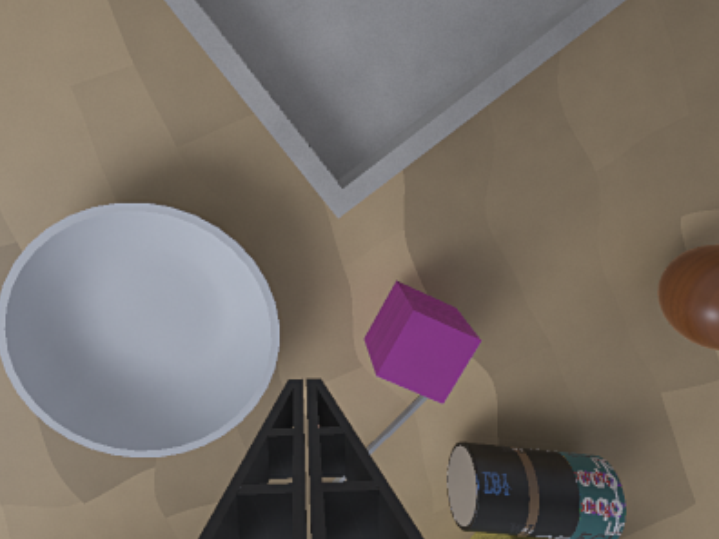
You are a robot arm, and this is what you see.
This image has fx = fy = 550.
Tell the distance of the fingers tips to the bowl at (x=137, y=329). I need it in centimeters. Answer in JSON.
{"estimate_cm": 8.5}

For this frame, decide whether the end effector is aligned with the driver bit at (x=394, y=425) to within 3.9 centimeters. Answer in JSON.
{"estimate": false}

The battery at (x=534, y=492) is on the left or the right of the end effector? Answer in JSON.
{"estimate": "right"}

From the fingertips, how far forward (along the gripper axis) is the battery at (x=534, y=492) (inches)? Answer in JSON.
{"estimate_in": 1.3}

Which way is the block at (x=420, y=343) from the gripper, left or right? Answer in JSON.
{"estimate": "right"}

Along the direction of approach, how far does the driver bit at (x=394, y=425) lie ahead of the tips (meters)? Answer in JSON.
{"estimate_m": 0.059}

